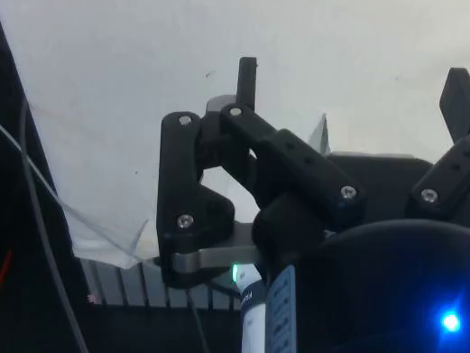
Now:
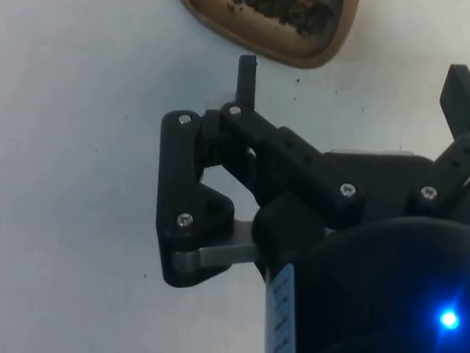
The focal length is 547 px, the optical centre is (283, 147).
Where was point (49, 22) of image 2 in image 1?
out of view
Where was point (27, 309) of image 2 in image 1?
out of view
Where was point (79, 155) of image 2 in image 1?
out of view
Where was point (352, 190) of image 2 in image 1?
moved
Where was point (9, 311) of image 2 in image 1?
out of view
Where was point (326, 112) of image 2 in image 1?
out of view
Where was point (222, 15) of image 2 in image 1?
out of view
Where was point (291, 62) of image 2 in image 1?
out of view
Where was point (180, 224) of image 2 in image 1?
moved
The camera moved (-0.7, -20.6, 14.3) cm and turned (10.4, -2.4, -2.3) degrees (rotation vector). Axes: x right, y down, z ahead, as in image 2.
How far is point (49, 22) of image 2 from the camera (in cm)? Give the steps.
Match in image 1: out of view, so can't triangulate
Estimated depth ~ 31.6 cm
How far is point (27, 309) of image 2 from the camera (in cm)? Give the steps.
Match in image 1: out of view, so can't triangulate
Estimated depth ~ 47.2 cm
